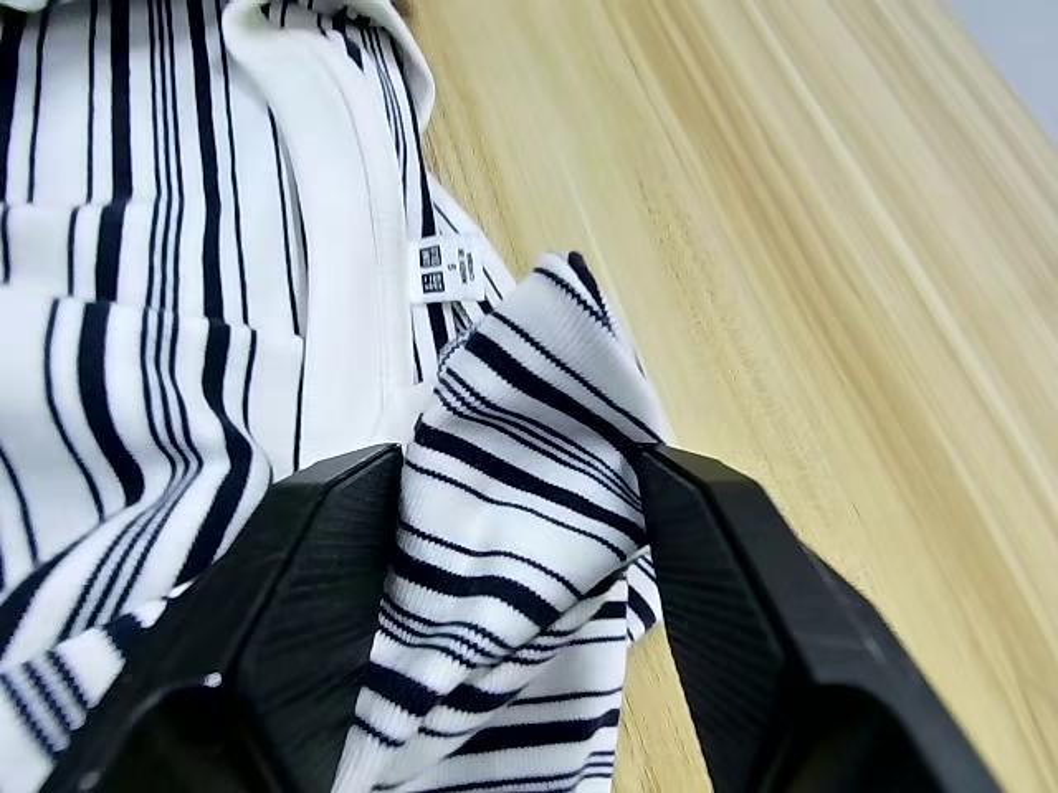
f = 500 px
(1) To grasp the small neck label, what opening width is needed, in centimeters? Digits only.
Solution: 2.0
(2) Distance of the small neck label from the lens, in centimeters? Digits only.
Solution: 13.6
